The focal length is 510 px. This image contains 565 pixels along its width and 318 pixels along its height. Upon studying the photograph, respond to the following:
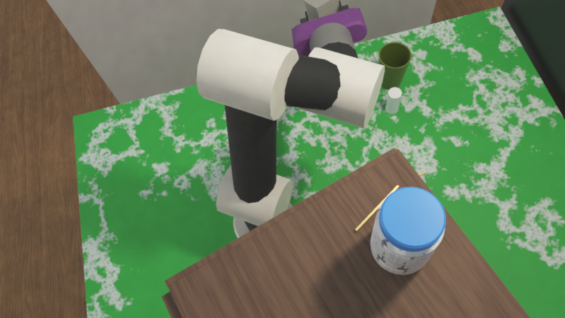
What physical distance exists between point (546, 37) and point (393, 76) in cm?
35.8

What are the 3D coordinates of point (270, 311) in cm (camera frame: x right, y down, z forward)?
(-1.3, 15.7, 52.4)

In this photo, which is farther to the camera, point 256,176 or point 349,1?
point 349,1

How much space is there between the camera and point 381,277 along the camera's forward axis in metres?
0.529

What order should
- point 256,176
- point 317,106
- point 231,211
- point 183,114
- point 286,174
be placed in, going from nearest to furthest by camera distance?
point 317,106 → point 256,176 → point 231,211 → point 286,174 → point 183,114

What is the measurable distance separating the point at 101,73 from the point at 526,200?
4.151 ft

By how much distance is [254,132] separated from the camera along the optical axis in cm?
74.5

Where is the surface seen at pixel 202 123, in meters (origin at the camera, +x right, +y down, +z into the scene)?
(-0.192, -0.085, 1.217)

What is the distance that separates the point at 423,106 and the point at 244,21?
0.657 metres

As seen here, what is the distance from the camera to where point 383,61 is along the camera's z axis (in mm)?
1182

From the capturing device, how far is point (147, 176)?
1.169 metres

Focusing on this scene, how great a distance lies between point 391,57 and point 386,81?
5.7 cm

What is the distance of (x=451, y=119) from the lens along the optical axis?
116.2cm

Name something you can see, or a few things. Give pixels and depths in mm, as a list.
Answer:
- jar (407, 230): 447 mm
- cylinder (393, 100): 1128 mm
- cube (321, 7): 940 mm

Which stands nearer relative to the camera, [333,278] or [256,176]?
[333,278]

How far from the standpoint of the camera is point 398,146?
114.5 centimetres

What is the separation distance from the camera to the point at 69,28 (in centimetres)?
141.6

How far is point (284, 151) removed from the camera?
1165 millimetres
